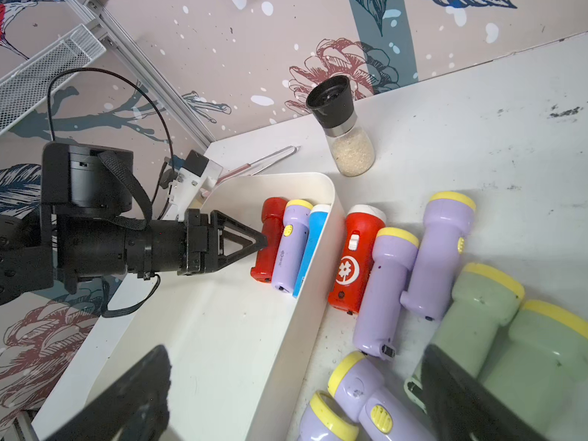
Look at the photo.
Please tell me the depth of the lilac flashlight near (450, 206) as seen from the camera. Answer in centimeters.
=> Looks like 25.4 centimeters.
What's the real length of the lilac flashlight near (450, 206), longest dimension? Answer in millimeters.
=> Approximately 121 millimeters.
